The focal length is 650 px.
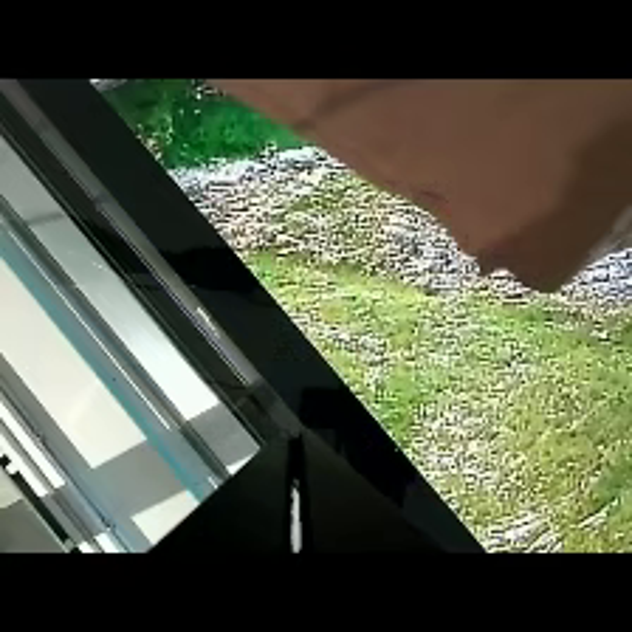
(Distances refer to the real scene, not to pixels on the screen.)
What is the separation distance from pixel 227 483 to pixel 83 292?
12.51 inches

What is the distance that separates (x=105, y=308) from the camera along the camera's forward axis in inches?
16.55

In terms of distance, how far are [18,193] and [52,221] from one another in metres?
0.029

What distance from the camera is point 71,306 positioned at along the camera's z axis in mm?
421

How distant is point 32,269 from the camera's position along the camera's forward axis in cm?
42.2

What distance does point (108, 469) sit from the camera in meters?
0.419

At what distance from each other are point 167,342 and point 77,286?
0.070 m

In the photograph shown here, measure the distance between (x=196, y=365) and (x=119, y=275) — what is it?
0.077 meters

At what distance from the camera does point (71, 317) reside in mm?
420

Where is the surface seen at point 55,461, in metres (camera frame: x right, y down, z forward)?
(-0.141, 0.071, 0.417)

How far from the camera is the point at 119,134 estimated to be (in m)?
0.420

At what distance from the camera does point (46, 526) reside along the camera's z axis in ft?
1.362

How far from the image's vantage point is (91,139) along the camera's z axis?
0.422m

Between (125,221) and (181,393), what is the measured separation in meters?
0.118

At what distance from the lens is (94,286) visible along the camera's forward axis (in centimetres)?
42.1

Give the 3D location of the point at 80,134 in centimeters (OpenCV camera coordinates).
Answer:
(-12.6, -14.2, 42.2)

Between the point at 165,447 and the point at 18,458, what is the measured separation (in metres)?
0.094

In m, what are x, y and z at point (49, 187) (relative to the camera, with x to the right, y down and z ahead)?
(-0.147, -0.107, 0.424)
